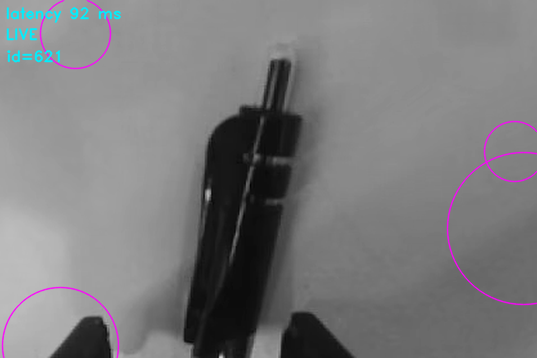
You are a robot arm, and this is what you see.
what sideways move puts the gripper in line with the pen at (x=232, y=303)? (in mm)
About 8 millimetres right, I think.

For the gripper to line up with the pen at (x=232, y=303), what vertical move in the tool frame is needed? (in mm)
Target offset 6 millimetres up.

